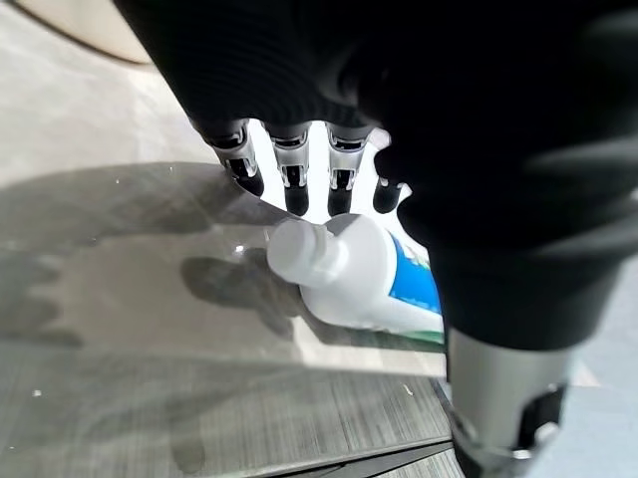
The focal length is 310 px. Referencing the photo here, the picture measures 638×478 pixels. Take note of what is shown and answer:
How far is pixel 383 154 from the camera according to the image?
69 millimetres

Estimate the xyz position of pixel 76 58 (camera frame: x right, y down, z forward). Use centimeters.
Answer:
(-11.9, -9.5, 14.9)

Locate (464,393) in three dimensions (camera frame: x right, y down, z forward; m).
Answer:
(0.037, 0.037, 0.084)

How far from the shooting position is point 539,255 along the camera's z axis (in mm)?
53

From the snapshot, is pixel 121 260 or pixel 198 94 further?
pixel 121 260

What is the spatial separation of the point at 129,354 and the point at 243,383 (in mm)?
45

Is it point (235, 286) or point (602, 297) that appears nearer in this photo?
point (602, 297)

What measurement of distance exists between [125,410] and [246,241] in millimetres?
86

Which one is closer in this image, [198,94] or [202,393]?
[198,94]

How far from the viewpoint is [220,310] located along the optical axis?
0.14 m

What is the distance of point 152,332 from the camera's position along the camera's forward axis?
4.58 inches

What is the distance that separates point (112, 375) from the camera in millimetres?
103

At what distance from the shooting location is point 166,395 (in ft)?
0.36

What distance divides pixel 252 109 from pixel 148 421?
10.3 cm

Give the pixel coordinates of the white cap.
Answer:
[304,250]

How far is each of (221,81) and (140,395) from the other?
100mm

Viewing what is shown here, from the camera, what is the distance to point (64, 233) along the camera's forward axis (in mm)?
110

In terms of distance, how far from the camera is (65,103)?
13.2 centimetres
